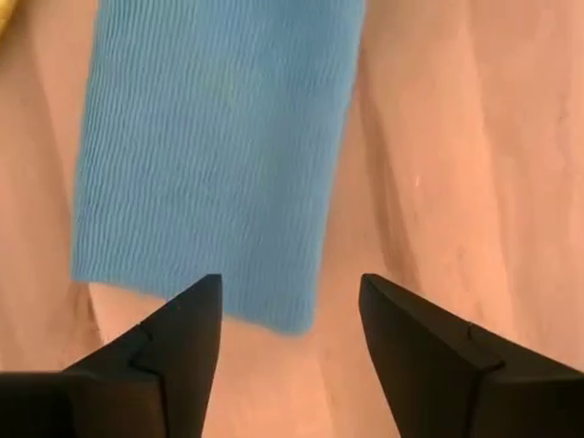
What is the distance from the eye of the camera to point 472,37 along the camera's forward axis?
7.01 inches

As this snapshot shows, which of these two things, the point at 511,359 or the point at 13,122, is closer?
the point at 511,359

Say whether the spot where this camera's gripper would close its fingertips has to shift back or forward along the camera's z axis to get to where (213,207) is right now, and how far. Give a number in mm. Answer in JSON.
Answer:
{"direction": "forward", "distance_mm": 62}

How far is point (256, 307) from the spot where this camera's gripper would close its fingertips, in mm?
73

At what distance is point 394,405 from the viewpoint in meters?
0.089

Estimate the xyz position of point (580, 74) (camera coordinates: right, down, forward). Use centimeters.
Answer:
(12.8, -6.4, 18.6)

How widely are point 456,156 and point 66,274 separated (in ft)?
0.594

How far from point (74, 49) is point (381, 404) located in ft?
0.686

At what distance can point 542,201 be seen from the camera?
0.624 ft

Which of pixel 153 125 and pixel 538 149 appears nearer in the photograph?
pixel 153 125

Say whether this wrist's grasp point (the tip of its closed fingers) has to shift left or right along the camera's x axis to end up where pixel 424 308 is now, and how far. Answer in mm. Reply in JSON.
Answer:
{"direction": "right", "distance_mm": 26}

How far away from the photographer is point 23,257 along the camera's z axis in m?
0.163

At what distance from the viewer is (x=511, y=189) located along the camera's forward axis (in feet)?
0.616

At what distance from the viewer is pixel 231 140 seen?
16.9 cm

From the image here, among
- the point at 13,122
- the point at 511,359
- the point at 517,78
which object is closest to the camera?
the point at 511,359

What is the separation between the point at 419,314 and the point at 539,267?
0.143 m

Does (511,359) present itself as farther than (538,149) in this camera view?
No

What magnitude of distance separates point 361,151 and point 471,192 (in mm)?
54

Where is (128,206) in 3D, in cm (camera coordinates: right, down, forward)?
(-7.1, -0.6, 16.6)

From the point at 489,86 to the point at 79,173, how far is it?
0.183 metres

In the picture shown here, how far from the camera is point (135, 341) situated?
2.55 inches

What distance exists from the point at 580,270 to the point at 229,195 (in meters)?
0.169

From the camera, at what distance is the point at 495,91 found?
0.182 meters

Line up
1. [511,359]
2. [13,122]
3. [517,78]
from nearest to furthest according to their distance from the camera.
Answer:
1. [511,359]
2. [13,122]
3. [517,78]

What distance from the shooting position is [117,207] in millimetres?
166

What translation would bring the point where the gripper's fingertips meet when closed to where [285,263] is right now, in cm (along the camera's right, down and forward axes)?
(-0.5, 0.1, 6.8)

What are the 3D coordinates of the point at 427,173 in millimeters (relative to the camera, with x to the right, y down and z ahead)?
(60, -20, 182)
